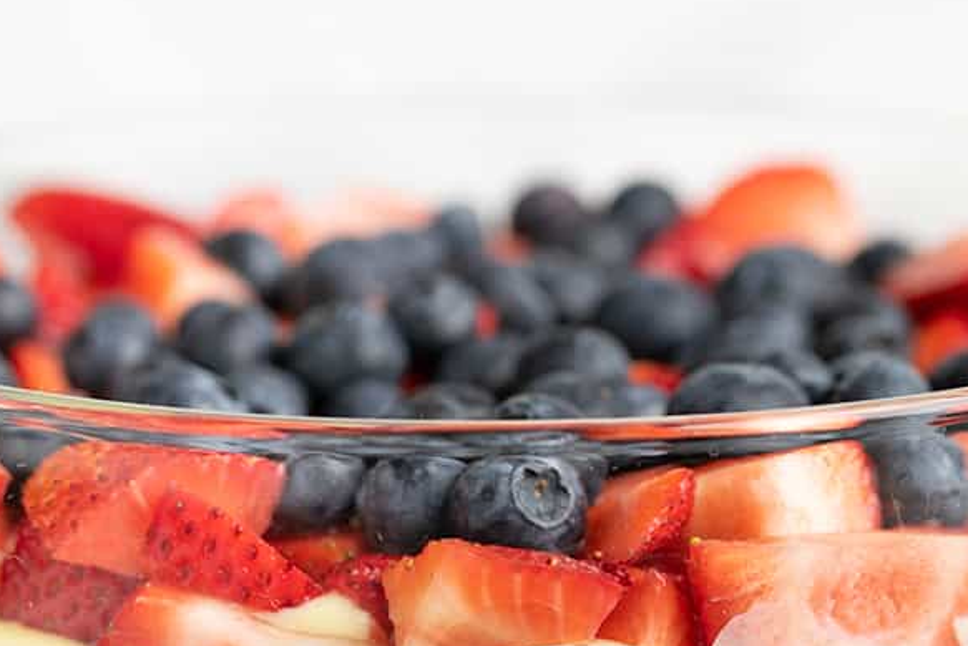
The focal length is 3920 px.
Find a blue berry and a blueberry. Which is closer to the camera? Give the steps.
Blue berry: at (518, 504), depth: about 42.6 cm
Blueberry: at (734, 389), depth: about 47.4 cm
Comparison: 42.6 < 47.4
Closer: blue berry
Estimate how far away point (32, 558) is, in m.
0.443
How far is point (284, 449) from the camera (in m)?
0.432
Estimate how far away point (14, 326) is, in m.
0.560
